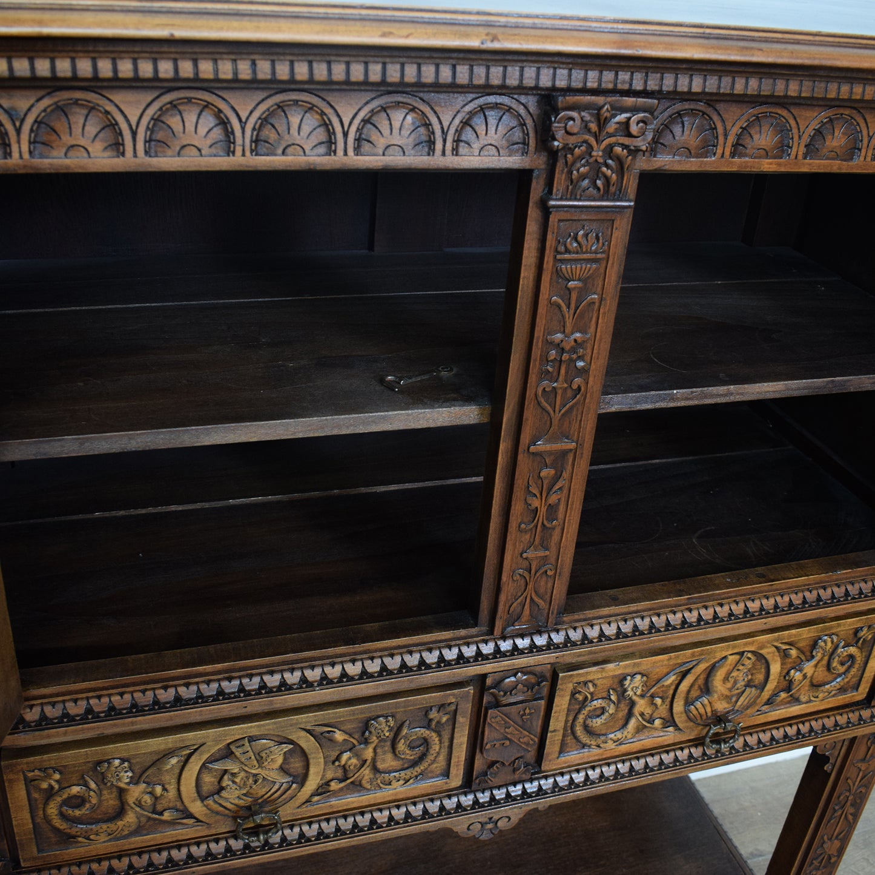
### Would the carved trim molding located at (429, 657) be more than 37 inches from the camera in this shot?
Yes.

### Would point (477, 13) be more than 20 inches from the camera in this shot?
Yes.

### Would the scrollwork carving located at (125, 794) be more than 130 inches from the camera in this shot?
No.

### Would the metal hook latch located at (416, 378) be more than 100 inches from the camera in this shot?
No.

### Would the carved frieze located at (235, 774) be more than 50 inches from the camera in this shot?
Yes.

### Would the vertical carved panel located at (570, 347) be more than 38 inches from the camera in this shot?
Yes.

